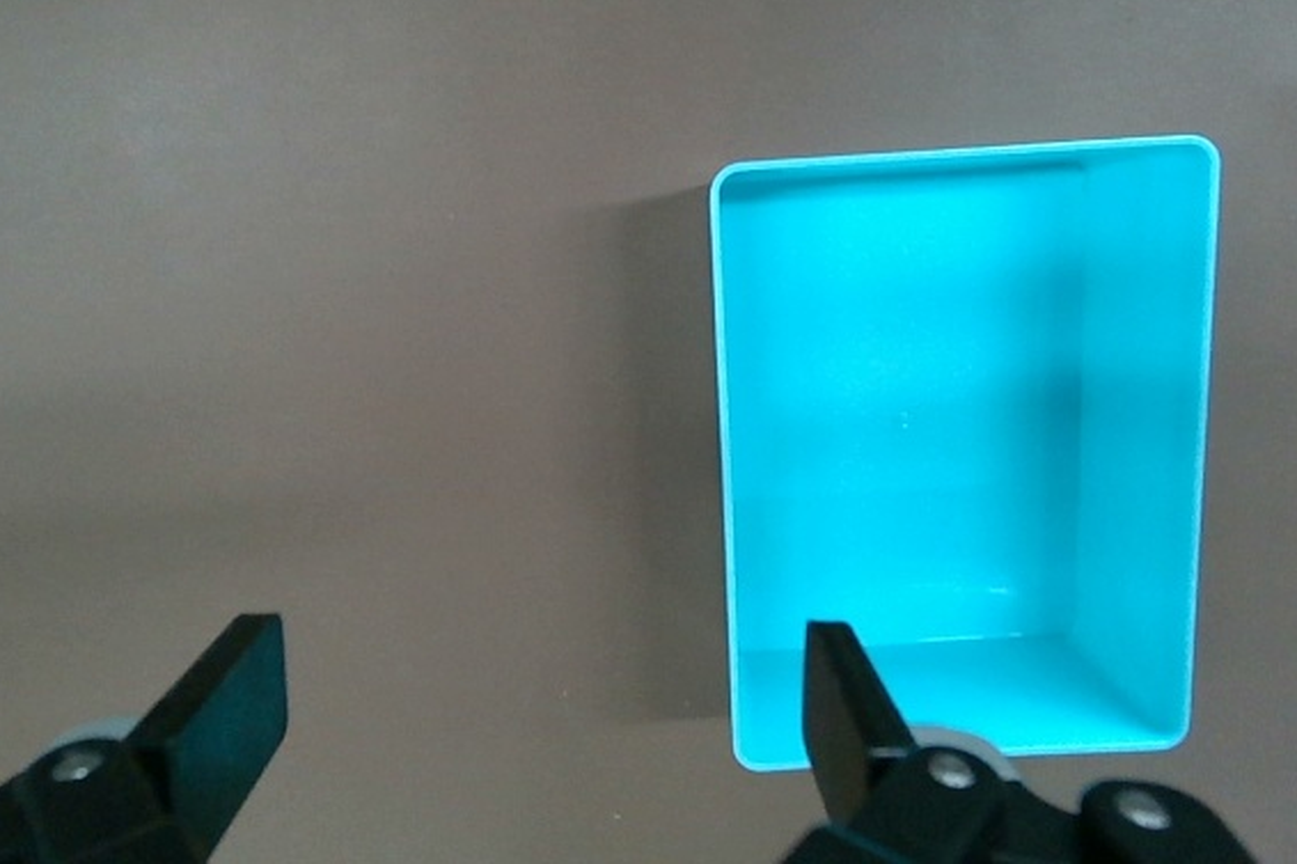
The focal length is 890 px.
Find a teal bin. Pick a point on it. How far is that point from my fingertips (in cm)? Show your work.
Where the fingertips would meet: at (552, 640), depth ~ 16.4 cm
Teal bin: at (963, 335), depth ~ 52.8 cm
Ahead = object depth - fingertip depth = 52.8 - 16.4 = 36.4 cm
Right of the fingertips ~ 22.1 cm
Down from the fingertips ~ -4.9 cm
Distance = sqrt(ahead**2 + right**2 + down**2) = sqrt(36.4**2 + 22.1**2 + (-4.9)**2) = 42.9 cm
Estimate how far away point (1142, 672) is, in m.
0.480
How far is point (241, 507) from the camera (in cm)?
55.3
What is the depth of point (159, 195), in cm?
52.5
